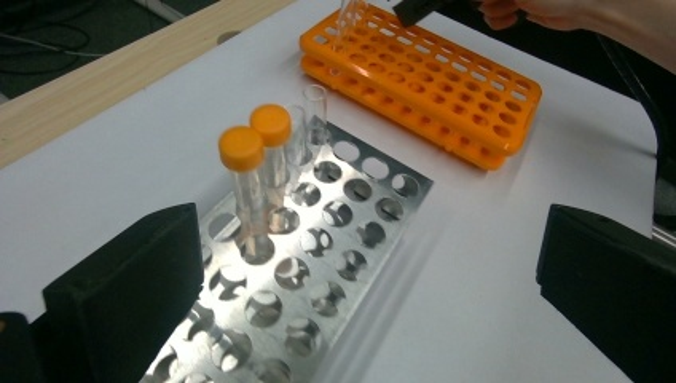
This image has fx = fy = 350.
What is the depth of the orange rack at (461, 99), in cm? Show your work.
Physical span ≈ 24.2 cm
Edge pixels: (313, 27), (527, 134)
Span in pixels = √((527 - 313)² + (134 - 27)²) = 239 px
Depth = focal length · physical span / span in pixels = 350 · 24.2 / 239 = 35.4 cm
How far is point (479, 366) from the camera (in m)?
0.246
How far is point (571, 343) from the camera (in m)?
0.265
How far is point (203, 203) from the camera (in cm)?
28.6
